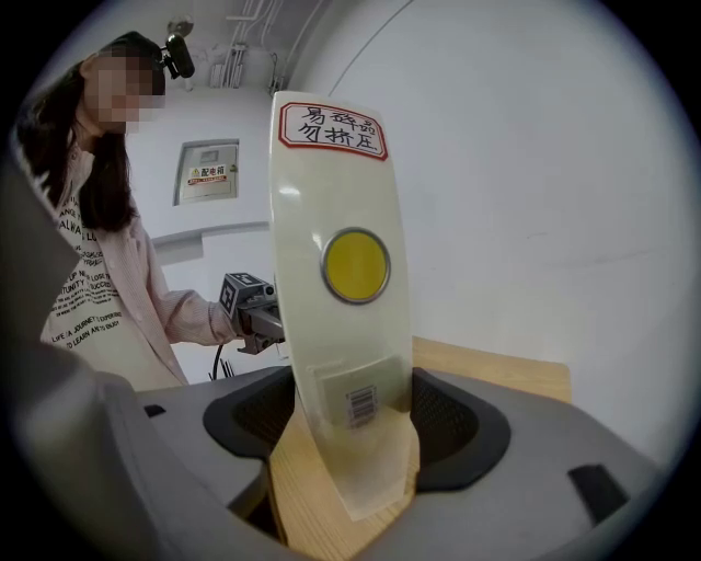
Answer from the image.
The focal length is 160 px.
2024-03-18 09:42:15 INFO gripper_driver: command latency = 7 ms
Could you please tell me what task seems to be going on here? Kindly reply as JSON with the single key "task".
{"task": "gripping and holding an item upright with the gripper"}
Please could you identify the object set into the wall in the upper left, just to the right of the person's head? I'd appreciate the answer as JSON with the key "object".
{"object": "electrical distribution box"}
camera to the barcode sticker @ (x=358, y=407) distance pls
That's 6.8 centimetres.
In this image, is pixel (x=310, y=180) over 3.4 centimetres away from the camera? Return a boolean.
true
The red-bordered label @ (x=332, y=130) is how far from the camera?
The camera is 6.4 centimetres from the red-bordered label @ (x=332, y=130).
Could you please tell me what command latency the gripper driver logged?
The logged command latency was 7 ms.
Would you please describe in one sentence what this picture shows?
A wide-angle view from a gripper shows its dark-padded jaws holding a pale, glossy item with a yellow circle and labels over a wooden surface, while a person with long dark hair stands at the left in a white-walled room.
